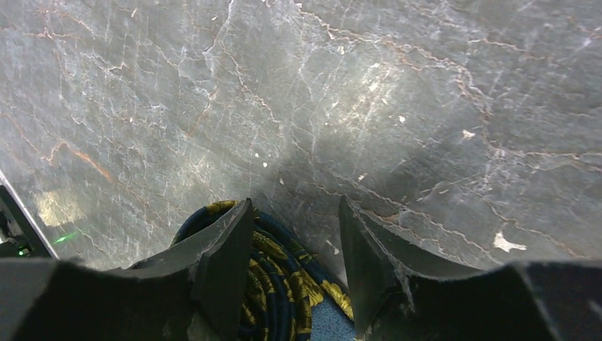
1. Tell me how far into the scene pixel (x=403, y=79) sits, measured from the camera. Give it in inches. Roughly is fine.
5 inches
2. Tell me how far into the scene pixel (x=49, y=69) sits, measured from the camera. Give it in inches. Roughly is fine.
11 inches
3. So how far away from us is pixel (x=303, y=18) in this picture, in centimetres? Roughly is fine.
14 centimetres
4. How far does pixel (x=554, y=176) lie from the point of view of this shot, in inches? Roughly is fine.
4 inches
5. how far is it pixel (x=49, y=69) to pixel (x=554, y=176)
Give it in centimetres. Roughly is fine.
36 centimetres
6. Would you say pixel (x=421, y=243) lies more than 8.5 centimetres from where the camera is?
Yes
